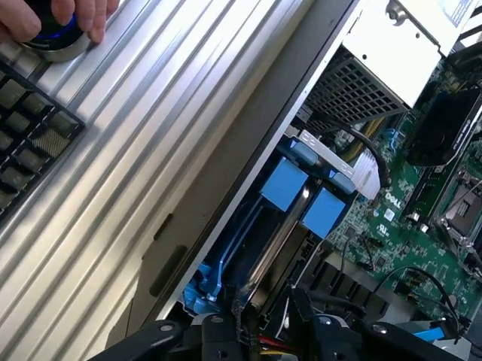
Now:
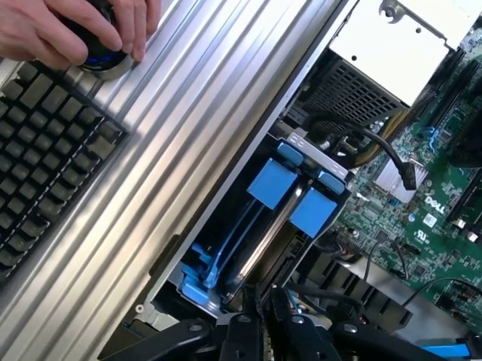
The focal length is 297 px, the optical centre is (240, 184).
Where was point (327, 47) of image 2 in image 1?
[341, 43]
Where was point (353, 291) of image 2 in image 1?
[340, 288]
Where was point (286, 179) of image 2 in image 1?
[298, 179]
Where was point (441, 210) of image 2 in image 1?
[398, 205]
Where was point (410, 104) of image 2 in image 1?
[411, 106]
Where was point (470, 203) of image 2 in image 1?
[422, 198]
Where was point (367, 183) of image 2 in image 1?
hidden
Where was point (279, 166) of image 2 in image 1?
[291, 166]
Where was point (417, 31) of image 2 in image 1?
[417, 36]
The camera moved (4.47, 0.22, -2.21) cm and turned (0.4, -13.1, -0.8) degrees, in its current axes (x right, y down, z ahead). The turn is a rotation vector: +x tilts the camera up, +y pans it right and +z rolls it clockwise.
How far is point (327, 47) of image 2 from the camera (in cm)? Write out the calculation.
Same point in image 1: (341, 43)
Lens distortion: small
With the camera's turn undone = (341, 43) rotated by (-0.4, 13.1, 0.8) degrees = (426, 32)
Parallax in x = 426 - 327 = 99 px
Pixels from centre = 426 - 240 = 186 px
Depth = (focal length * move right - pixels from centre * move ahead) / parallax = (297 * 4.47 - 186 * (-2.21)) / 99 = (1327.59 - (-411.06)) / 99 = 1738.65 / 99 = 17.6 cm
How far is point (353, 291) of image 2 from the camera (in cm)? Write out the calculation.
Same point in image 1: (340, 288)
Lens distortion: small
With the camera's turn undone = (340, 288) rotated by (-0.4, 13.1, 0.8) degrees = (422, 304)
Parallax in x = 422 - 353 = 69 px
Pixels from centre = 422 - 240 = 182 px
Depth = (focal length * move right - pixels from centre * move ahead) / parallax = (297 * 4.47 - 182 * (-2.21)) / 69 = (1327.59 - (-402.22)) / 69 = 1729.81 / 69 = 25.1 cm
